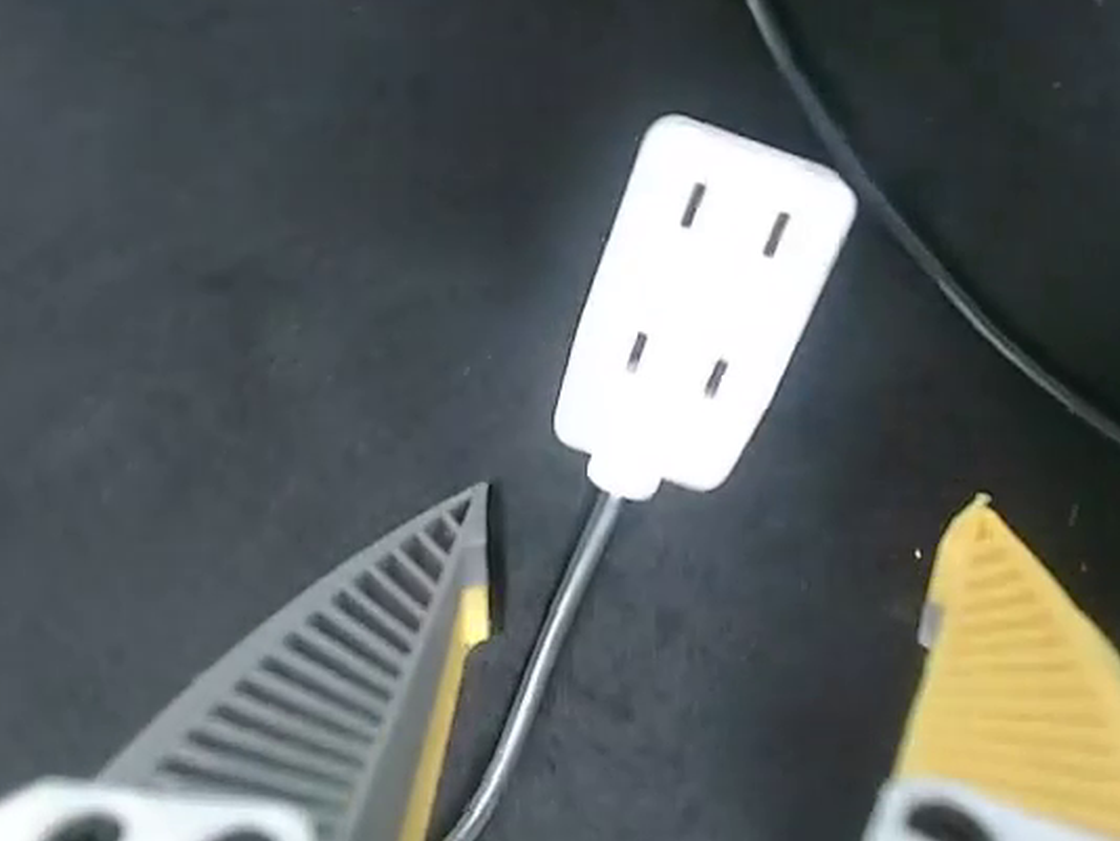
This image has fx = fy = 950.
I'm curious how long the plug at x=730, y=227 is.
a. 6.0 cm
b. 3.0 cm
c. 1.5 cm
a.
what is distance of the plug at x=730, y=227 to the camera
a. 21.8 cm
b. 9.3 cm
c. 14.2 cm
c.
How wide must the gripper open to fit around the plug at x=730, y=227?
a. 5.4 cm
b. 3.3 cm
b.
